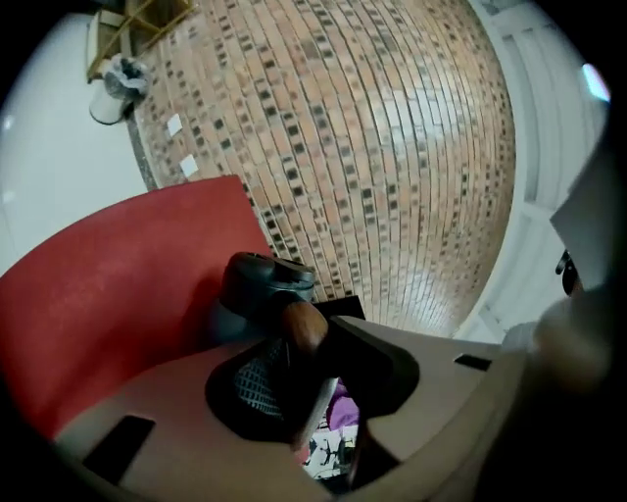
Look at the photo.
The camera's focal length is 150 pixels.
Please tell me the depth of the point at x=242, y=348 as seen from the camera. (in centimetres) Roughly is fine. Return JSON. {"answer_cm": 6}
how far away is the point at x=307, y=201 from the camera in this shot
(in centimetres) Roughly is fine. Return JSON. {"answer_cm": 65}
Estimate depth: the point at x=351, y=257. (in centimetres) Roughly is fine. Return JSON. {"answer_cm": 80}
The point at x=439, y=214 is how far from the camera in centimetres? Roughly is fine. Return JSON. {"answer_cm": 65}
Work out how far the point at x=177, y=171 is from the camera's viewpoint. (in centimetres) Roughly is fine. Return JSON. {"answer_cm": 57}
